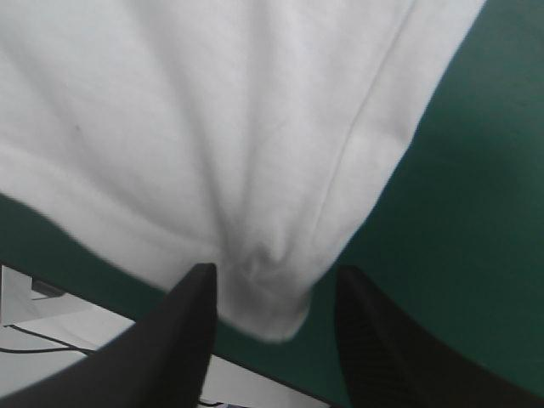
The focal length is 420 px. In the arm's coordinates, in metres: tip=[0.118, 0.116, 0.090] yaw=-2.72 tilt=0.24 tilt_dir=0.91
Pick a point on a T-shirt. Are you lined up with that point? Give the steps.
T-shirt: pixel (213, 127)
Where the gripper would land: (282, 271)
Error right in the image ≈ -0.022 m
Error up in the image ≈ 0.045 m
Image right, in the arm's axes = (cos(yaw), sin(yaw)) = (cos(-2.72), sin(-2.72)) = (-0.912, -0.409)
Image up, in the arm's axes = (-sin(yaw), cos(yaw)) = (0.409, -0.912)
Move = error right × image right + error up × image up = -0.022 × (-0.912, -0.409) + 0.045 × (0.409, -0.912) = (0.038, -0.032) m
New position = tip + move = (0.118, 0.116) + (0.038, -0.032) = (0.156, 0.084) m
Distance to move = √(0.038² + (-0.032)²) = 0.050 m
Lined up (within 0.02 m)? 0.050 ≥ 0.02, so no
